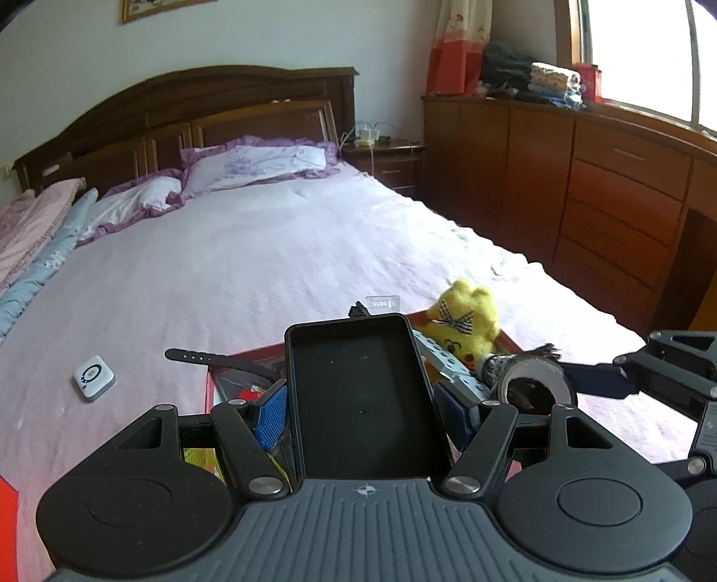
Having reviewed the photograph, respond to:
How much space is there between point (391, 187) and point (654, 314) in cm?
138.2

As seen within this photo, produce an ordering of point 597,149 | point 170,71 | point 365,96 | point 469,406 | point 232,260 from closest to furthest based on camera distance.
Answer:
1. point 469,406
2. point 232,260
3. point 597,149
4. point 170,71
5. point 365,96

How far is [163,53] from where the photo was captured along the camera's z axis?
1.12 m

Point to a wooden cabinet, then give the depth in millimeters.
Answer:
(606, 188), 951 millimeters

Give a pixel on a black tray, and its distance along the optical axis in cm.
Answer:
[362,393], 14.4 cm

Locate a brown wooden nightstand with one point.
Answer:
(390,164)

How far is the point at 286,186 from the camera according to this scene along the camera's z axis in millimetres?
1235

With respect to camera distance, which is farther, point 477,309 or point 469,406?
point 477,309

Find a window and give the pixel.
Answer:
[645, 53]

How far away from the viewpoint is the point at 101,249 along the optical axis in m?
0.88

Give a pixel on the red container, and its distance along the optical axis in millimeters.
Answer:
[510, 343], 293 millimeters

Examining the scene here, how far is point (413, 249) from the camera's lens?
0.68m

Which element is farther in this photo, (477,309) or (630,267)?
(630,267)

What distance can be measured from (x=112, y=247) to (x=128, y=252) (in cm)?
17.0

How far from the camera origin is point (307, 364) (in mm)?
153

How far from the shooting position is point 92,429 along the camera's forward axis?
301 mm

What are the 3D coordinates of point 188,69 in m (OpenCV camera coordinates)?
(-0.918, -1.227, 1.216)

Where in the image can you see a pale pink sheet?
[269, 250]

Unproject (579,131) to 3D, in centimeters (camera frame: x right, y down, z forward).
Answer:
(81.9, -68.0, 96.7)

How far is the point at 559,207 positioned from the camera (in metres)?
1.19

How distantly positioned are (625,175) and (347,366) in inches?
49.41

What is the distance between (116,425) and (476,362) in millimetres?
420

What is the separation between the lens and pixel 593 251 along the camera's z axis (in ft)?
3.57
